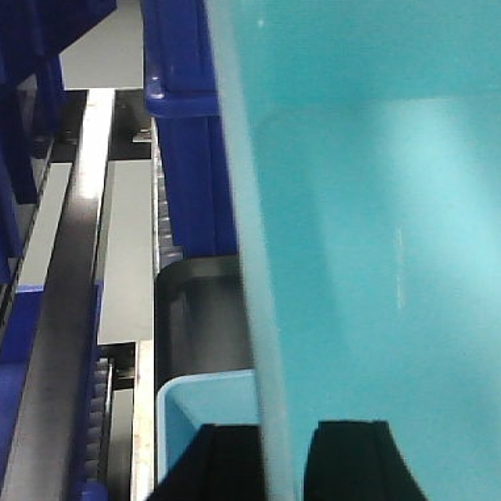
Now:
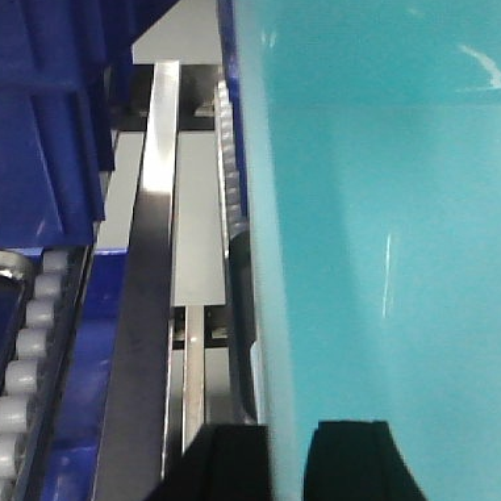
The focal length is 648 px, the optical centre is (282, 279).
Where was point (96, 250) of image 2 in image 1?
[17, 288]
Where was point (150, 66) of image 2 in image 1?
[83, 92]
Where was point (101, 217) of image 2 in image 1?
[20, 253]
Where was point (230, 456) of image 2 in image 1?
on the gripper
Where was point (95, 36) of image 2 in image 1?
out of view
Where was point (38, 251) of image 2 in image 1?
out of view
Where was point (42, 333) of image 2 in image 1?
out of view
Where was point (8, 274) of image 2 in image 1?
out of view
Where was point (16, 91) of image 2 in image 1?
out of view
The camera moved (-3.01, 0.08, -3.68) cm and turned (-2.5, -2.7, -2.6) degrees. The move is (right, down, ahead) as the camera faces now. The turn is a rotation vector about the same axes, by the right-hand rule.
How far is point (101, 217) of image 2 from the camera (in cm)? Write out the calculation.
In image 1: (20, 253)
Lens distortion: small
With the camera's turn undone = (20, 253) rotated by (2.5, 2.7, 2.6) degrees = (56, 214)
Parallax in x = 56 - 101 = -45 px
Pixels from centre = 56 - 282 = -226 px
Depth = (focal length * move right - pixels from centre * move ahead) / parallax = (648 * (-3.01) - (-226) * (-3.68)) / (-45) = (-1950.48 - 831.68) / (-45) = -2782.16 / (-45) = 61.8 cm
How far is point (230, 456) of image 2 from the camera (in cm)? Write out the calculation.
In image 1: it moves with the camera, so can't triangulate
Depth by eye: about 10.0 cm
